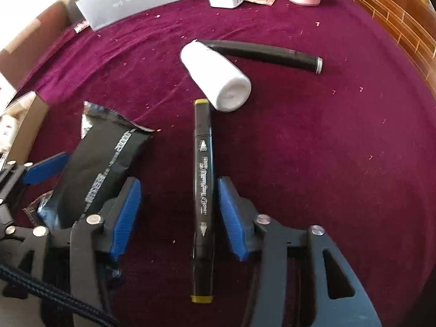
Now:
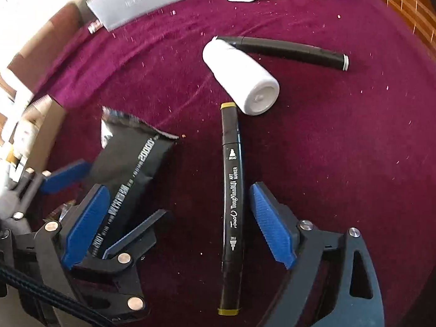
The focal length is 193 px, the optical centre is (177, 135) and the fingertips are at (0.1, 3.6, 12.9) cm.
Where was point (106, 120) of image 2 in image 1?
[86, 114]
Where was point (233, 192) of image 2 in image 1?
[203, 180]
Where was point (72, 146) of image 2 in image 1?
[54, 139]
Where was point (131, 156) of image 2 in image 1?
[108, 147]
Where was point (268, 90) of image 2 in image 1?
[240, 88]
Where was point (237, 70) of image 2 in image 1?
[212, 69]
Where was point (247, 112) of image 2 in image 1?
[219, 108]
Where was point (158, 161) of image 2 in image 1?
[134, 152]
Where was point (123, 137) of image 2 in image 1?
[101, 129]
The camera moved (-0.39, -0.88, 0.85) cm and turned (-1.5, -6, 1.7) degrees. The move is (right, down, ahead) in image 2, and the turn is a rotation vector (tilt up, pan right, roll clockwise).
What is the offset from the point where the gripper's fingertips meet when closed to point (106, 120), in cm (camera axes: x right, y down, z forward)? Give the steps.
In image 1: (86, 114)
Lens distortion: small
With the camera's turn undone = (86, 114) rotated by (1.5, 6, -1.7) degrees = (109, 112)
Disparity in y = 112 - 120 = -8 px, too small to triangulate
Depth ≈ 15.4 cm
Right of the camera ≈ -6.0 cm
Down from the camera ≈ -1.2 cm
Offset = (right, down, depth) - fingertips = (-6.0, -1.2, 15.4) - (0.1, 3.6, 12.9) = (-6.1, -4.8, 2.5) cm
Between the fingers? no
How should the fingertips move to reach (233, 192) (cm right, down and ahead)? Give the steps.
In image 1: (203, 180)
Lens distortion: too large to triangulate
Depth ≈ 10.3 cm
Right of the camera ≈ 3.2 cm
Down from the camera ≈ 3.2 cm
Offset = (right, down, depth) - fingertips = (3.2, 3.2, 10.3) - (0.1, 3.6, 12.9) = (3.1, -0.4, -2.6) cm
Between the fingers? maybe
